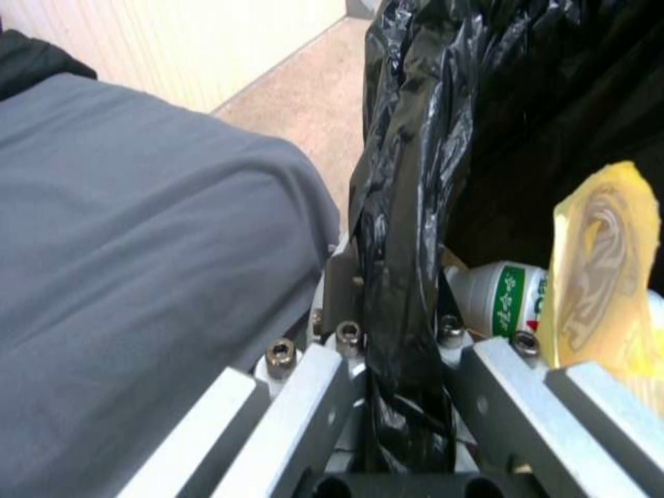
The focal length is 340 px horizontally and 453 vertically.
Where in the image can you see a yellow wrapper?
(605, 256)

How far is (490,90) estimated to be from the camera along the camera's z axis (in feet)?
0.506

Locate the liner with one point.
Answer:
(404, 207)

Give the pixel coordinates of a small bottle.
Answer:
[501,297]

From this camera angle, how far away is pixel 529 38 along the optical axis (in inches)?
5.74

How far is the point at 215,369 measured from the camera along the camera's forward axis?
23.3 centimetres

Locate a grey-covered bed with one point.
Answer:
[139, 242]

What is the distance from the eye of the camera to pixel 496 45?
142 mm

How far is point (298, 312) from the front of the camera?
29.2 centimetres

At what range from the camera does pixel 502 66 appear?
146 mm

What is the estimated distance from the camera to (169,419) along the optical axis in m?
0.209

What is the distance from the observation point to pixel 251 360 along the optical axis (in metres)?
0.256
